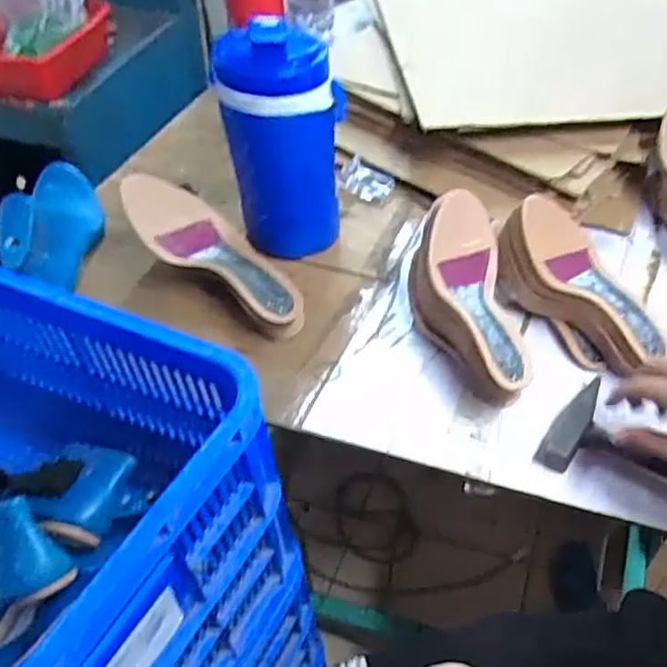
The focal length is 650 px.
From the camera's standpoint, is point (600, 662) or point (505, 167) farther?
point (505, 167)

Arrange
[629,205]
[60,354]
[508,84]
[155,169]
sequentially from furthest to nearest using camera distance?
[508,84], [155,169], [629,205], [60,354]

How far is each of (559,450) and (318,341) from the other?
0.391m

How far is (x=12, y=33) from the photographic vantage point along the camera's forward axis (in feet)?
3.727

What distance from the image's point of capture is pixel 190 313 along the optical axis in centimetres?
80.8

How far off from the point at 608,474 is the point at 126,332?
467 millimetres

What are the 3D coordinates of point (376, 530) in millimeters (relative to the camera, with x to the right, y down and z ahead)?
(107, 467, 1485)

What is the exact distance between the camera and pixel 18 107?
112.4 cm

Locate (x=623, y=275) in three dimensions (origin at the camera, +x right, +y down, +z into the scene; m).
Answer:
(0.391, -0.075, 0.846)

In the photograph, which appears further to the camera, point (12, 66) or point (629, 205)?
point (12, 66)

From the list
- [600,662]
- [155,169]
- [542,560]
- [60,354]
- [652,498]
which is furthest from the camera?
[542,560]

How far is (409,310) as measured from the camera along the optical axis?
785 millimetres

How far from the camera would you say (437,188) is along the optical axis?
0.948 meters

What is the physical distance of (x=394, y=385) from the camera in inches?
28.07

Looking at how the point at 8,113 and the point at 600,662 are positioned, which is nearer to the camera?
the point at 600,662

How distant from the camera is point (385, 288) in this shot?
820 mm

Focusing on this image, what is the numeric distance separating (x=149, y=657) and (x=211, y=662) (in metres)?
0.146

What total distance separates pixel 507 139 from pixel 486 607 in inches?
35.78

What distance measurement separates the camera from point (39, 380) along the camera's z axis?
2.513ft

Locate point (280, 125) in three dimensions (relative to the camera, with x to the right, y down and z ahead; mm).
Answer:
(-48, -218, 781)

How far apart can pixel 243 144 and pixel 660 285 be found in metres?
0.538

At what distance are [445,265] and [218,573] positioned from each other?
1.262 ft

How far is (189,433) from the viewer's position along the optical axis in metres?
0.683
